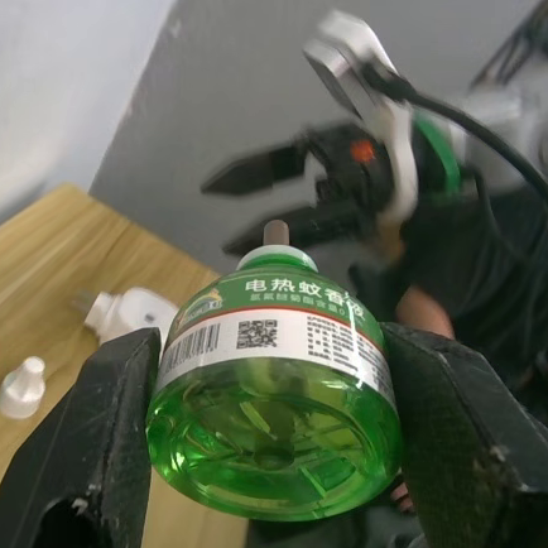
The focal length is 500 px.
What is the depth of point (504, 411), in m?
0.064
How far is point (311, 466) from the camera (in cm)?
8.7
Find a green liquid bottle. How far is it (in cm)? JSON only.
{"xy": [272, 389], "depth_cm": 7.4}
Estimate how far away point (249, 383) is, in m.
0.075
